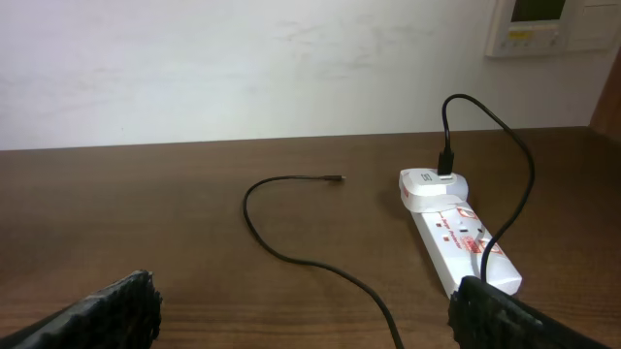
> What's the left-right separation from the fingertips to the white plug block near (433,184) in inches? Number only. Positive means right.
5.4
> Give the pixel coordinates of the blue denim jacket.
Not in the image.
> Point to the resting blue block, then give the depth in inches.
Resting blue block not found.
